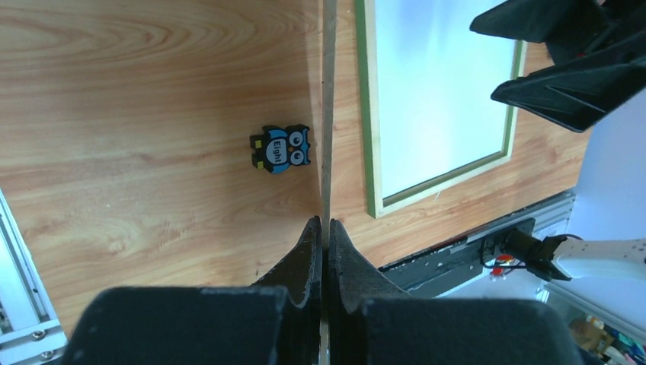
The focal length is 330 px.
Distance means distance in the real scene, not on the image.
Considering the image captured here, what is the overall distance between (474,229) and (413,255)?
17.5 centimetres

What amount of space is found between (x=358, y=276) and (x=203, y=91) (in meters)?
0.31

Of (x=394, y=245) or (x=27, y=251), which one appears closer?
(x=27, y=251)

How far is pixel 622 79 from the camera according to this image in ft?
0.75

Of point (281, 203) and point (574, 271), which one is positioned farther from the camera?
point (574, 271)

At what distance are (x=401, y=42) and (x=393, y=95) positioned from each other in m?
0.07

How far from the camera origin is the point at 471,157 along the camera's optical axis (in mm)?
596

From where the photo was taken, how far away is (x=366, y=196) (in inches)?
19.72

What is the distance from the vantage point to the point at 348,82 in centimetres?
42.0

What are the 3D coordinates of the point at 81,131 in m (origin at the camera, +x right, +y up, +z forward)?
(-0.224, 0.049, 0.296)

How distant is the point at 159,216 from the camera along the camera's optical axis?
1.166 feet

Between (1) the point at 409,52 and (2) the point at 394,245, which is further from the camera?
(2) the point at 394,245

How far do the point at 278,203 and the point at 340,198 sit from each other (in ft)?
0.32

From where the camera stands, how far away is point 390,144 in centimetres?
48.6

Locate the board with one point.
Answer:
[327,114]

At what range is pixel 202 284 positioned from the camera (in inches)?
16.12

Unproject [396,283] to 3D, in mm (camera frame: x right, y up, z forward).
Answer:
(125, -181, 611)

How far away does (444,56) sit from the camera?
1.599ft
